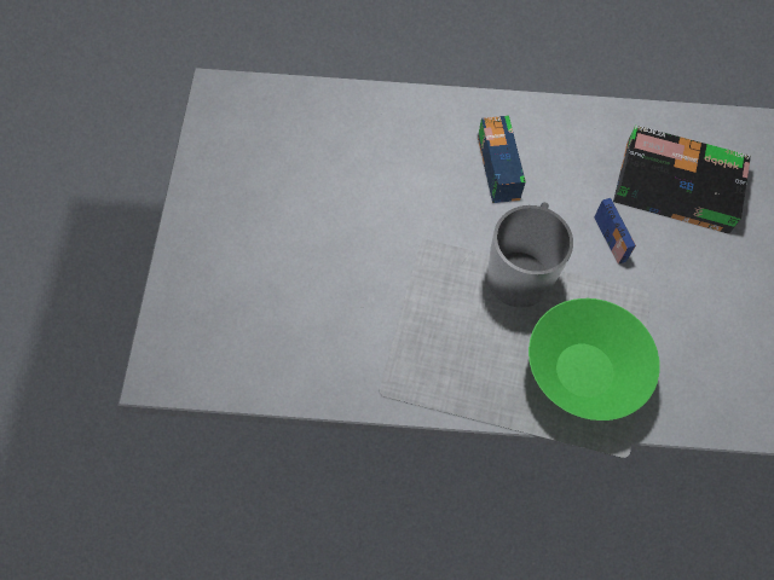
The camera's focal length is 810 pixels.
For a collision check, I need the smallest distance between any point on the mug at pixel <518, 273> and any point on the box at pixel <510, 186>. 5 cm
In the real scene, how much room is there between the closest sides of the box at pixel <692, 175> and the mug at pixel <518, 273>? 12 cm
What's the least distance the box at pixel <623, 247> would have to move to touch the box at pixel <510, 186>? 10 cm
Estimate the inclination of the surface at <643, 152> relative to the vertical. 90 degrees
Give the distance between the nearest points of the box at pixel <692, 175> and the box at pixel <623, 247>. 3 cm
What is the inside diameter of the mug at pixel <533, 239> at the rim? 8 cm
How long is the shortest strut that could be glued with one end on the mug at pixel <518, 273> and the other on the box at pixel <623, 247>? 8 cm
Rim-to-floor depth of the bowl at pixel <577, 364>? 4 cm
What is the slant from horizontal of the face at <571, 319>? 47 degrees
